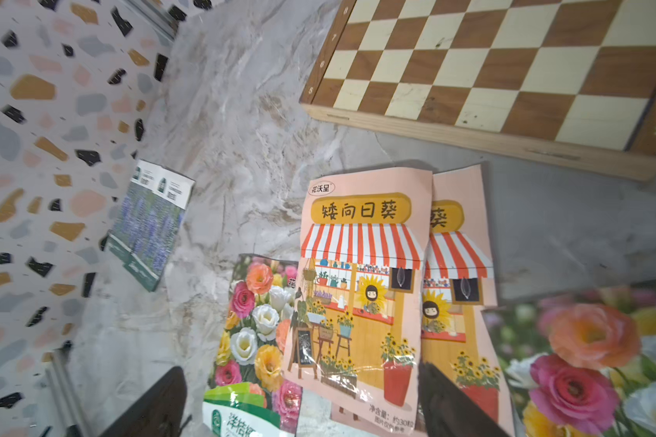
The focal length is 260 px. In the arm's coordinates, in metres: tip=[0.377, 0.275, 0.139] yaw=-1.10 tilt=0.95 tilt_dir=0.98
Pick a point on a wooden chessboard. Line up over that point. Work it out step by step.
Wooden chessboard: pixel (552, 74)
Where the gripper would land: (393, 354)
Error right in the picture: about 0.111 m
Error up in the picture: about 0.142 m
Picture right, in the arm's axes = (cos(yaw), sin(yaw)) = (cos(-1.10), sin(-1.10)) = (0.454, -0.891)
Picture up, in the arm's axes = (-sin(yaw), cos(yaw)) = (0.891, 0.454)
Move = error right * picture right + error up * picture up = 0.111 * (0.454, -0.891) + 0.142 * (0.891, 0.454) = (0.177, -0.034) m
Target = tip + move = (0.377, 0.275) + (0.177, -0.034) = (0.554, 0.241) m
Length of the move = sqrt(0.177^2 + (-0.034)^2) = 0.180 m
Lined up already (within 0.02 m)? 0.180 >= 0.02, so no
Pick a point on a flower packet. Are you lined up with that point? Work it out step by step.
Flower packet: pixel (252, 401)
Where the gripper would land: (393, 354)
Error right in the picture: about -0.140 m
Error up in the picture: about -0.046 m
Picture right, in the arm's axes = (cos(yaw), sin(yaw)) = (cos(-1.10), sin(-1.10)) = (0.454, -0.891)
Picture up, in the arm's axes = (-sin(yaw), cos(yaw)) = (0.891, 0.454)
Move = error right * picture right + error up * picture up = -0.140 * (0.454, -0.891) + (-0.046) * (0.891, 0.454) = (-0.105, 0.104) m
Target = tip + move = (0.377, 0.275) + (-0.105, 0.104) = (0.272, 0.379) m
Length of the move = sqrt((-0.105)^2 + 0.104^2) = 0.148 m
Lined up (within 0.02 m)? 0.148 >= 0.02, so no
